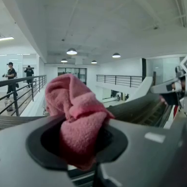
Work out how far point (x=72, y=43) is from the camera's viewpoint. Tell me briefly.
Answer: The range from the camera to point (x=72, y=43) is 4.50 metres.
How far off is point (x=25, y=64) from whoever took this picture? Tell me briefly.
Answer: The distance from the camera to point (x=25, y=64) is 4.01 metres.
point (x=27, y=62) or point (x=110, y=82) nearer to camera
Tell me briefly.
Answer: Comparing how far point (x=27, y=62) and point (x=110, y=82) are from the camera, the nearer is point (x=27, y=62).
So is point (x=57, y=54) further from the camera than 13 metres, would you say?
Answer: No.
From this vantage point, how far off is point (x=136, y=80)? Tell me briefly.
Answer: From the lens, point (x=136, y=80) is about 5.03 metres away.
